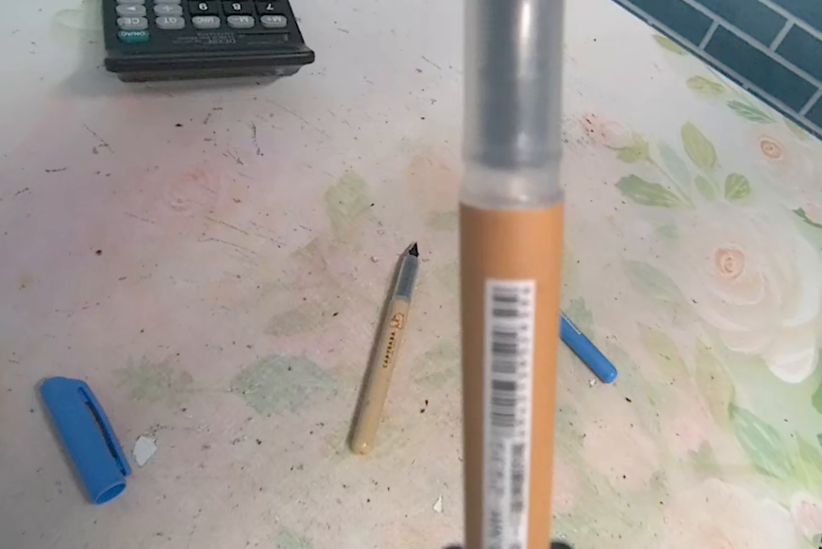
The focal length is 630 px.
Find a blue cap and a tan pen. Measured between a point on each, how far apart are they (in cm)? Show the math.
Blue cap: pixel (79, 419), depth ≈ 28.0 cm
Tan pen: pixel (379, 375), depth ≈ 33.4 cm
Offset across the image ≈ 12.3 cm
Depth offset = 33.4 - 28.0 = 5.4 cm
Straight-line distance = √(offset across the image² + depth offset²) = √(12.3² + 5.4²) = 13.4 cm
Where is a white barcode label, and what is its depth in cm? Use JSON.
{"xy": [510, 293], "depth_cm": 7.0}
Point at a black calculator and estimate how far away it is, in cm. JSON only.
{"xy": [198, 20], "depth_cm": 42.3}
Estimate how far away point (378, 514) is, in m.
0.30
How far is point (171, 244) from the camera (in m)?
0.35
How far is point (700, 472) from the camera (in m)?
0.36
